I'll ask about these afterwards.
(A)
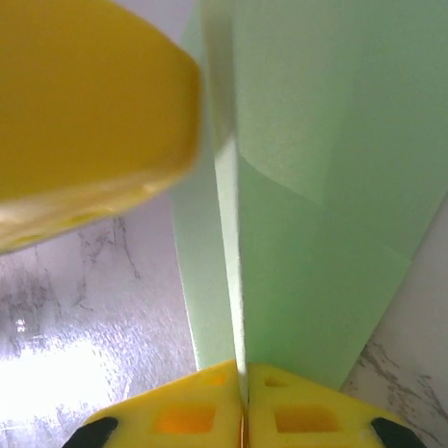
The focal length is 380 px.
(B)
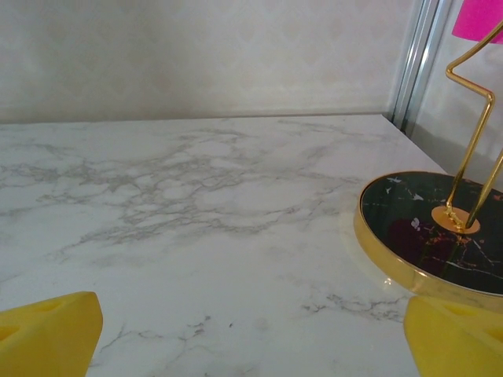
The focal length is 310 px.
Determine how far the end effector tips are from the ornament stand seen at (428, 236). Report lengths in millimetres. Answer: 202 mm away.
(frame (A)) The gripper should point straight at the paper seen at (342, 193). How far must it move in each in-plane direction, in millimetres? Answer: It needs 20 mm right and 46 mm up.
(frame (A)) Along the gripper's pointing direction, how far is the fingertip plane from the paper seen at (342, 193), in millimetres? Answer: 7 mm forward.
